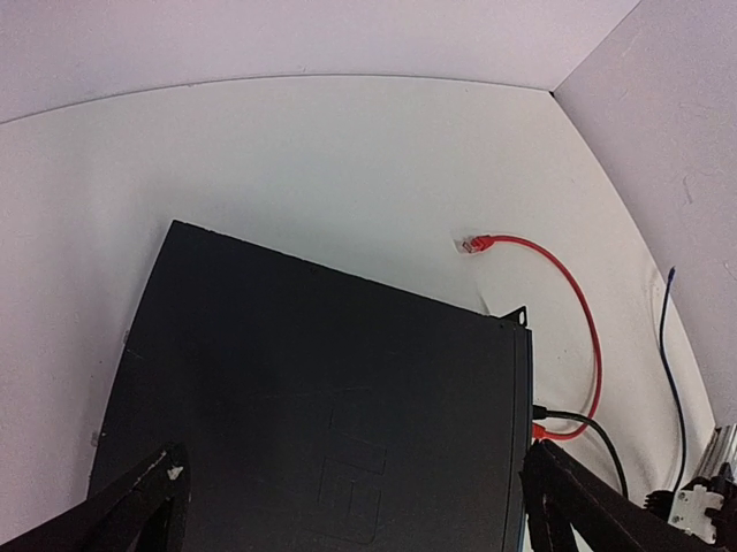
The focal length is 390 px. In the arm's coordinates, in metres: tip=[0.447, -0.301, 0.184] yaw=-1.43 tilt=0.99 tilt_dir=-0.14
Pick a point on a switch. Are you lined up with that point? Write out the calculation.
Switch: at (324, 392)
Spot straight below the gripper: (268, 464)
Error right in the image ≈ 0.032 m
Error up in the image ≈ 0.045 m
Image right, in the arm's axes = (cos(yaw), sin(yaw)) = (cos(-1.43), sin(-1.43)) = (0.140, -0.990)
Image up, in the arm's axes = (-sin(yaw), cos(yaw)) = (0.990, 0.140)
Move = error right × image right + error up × image up = 0.032 × (0.140, -0.990) + 0.045 × (0.990, 0.140) = (0.049, -0.025) m
New position = tip + move = (0.447, -0.301) + (0.049, -0.025) = (0.496, -0.326) m
Distance to move = √(0.049² + (-0.025)²) = 0.055 m
Lined up (within 0.02 m)? 0.055 ≥ 0.02, so no
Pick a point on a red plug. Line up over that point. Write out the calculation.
Red plug: at (475, 244)
Spot straight below the gripper: (268, 464)
Error right in the image ≈ 0.187 m
Error up in the image ≈ 0.202 m
Image right, in the arm's axes = (cos(yaw), sin(yaw)) = (cos(-1.43), sin(-1.43)) = (0.140, -0.990)
Image up, in the arm's axes = (-sin(yaw), cos(yaw)) = (0.990, 0.140)
Move = error right × image right + error up × image up = 0.187 × (0.140, -0.990) + 0.202 × (0.990, 0.140) = (0.226, -0.157) m
New position = tip + move = (0.447, -0.301) + (0.226, -0.157) = (0.673, -0.458) m
Distance to move = √(0.226² + (-0.157)²) = 0.275 m
Already lined up (within 0.02 m)? 0.275 ≥ 0.02, so no
